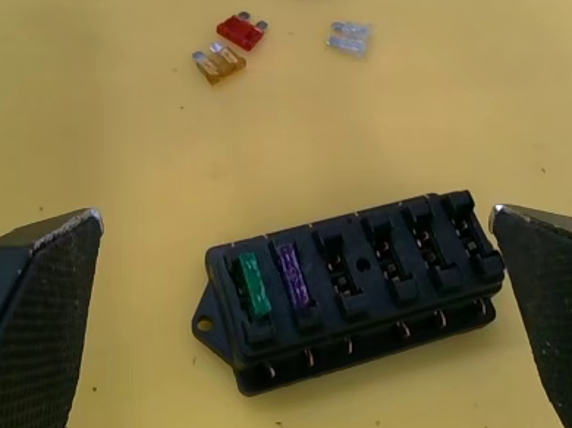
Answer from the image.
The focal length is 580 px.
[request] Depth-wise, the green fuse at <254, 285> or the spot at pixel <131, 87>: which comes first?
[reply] The green fuse at <254, 285>.
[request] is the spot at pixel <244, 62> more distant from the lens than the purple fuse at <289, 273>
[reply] Yes.
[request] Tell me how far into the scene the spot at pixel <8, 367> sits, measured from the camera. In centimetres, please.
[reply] 6.4 centimetres.
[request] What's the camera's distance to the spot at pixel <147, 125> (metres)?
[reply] 0.226 metres.
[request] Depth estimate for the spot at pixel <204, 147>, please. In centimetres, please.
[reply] 22.6 centimetres.
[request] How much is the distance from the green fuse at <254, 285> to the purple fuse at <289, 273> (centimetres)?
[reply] 1.1 centimetres.
